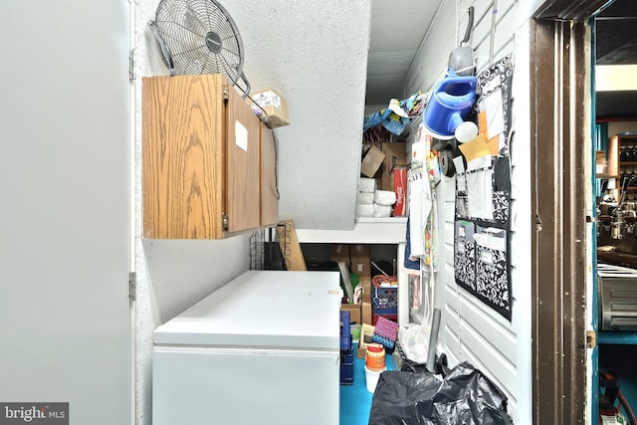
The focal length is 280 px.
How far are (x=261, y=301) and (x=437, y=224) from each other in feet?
4.51

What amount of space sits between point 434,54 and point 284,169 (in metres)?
1.50

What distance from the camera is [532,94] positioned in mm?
1003

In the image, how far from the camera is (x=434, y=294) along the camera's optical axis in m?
2.11

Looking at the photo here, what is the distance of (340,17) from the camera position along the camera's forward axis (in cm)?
141

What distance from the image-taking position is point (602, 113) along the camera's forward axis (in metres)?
2.38

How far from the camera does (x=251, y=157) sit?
1.37m

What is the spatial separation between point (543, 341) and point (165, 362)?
4.45ft

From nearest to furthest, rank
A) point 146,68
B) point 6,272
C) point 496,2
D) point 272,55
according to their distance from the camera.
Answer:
point 6,272 → point 146,68 → point 496,2 → point 272,55

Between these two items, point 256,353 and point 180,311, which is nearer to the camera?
point 256,353

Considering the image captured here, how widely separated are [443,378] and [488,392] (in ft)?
0.58

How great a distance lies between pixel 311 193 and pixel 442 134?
1345 mm

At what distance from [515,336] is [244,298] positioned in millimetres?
1213

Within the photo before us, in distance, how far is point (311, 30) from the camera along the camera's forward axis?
148cm

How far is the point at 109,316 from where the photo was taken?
2.92ft

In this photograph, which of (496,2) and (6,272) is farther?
(496,2)

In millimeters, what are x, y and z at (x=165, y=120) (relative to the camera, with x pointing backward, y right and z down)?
(-1003, -547, -328)

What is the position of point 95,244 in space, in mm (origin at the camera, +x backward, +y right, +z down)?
(-834, -666, 95)

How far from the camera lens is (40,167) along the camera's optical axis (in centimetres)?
68

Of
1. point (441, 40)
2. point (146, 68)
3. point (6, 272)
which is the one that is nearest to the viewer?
point (6, 272)

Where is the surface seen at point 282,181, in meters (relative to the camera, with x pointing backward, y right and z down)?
(-2.45, -0.32, -0.27)

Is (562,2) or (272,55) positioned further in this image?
(272,55)

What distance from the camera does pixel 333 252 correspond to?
3553 millimetres
